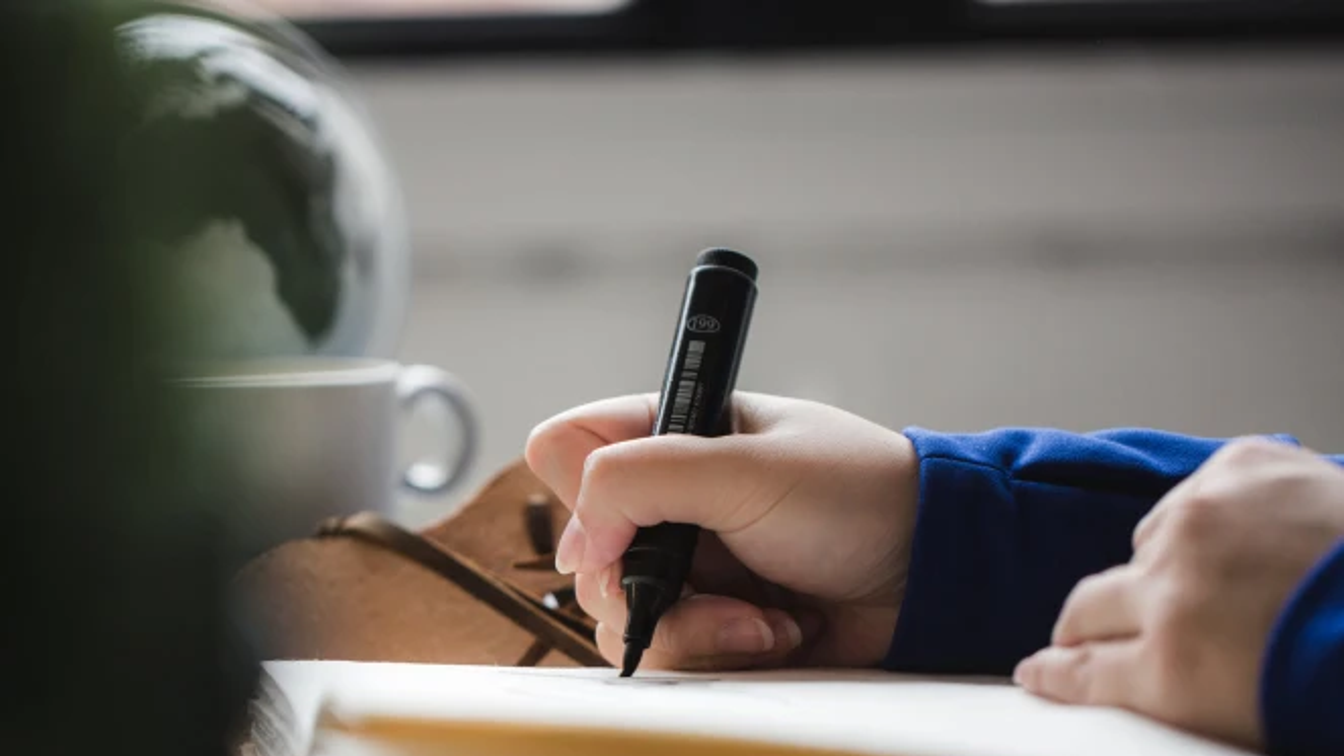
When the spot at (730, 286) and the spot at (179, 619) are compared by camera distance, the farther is the spot at (730, 286).
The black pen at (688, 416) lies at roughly 717 mm from the camera.
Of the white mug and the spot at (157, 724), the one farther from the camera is the white mug.
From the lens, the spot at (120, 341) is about 396 mm away.
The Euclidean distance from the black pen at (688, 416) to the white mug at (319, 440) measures 146 mm.
